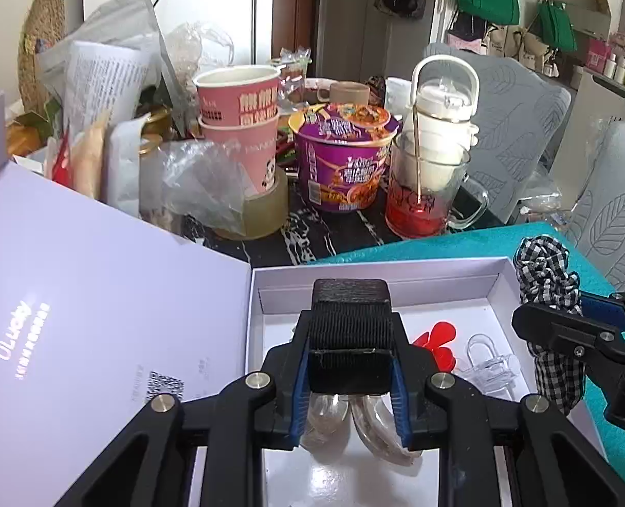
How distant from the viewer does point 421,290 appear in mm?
247

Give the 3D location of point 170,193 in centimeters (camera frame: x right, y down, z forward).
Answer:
(-10.4, -4.2, 21.0)

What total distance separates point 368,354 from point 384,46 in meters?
2.472

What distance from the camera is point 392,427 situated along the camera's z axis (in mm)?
159

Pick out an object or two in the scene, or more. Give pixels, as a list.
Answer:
- white box (379, 272)
- black ribbed band (349, 328)

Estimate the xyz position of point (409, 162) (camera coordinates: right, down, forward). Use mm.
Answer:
(90, -85, 276)

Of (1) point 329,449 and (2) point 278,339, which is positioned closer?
(1) point 329,449

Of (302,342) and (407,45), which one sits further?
(407,45)

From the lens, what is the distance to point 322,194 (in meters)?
0.362

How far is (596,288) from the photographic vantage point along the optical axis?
0.252 meters

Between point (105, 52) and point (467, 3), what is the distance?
5.285 feet

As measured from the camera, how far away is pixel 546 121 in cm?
42.3

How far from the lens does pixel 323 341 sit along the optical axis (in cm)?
8.9

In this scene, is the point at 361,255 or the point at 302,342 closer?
the point at 302,342

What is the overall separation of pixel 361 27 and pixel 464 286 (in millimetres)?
2814

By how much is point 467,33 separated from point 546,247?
1.755m

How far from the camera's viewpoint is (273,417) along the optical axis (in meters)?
0.067

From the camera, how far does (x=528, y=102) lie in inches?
18.19
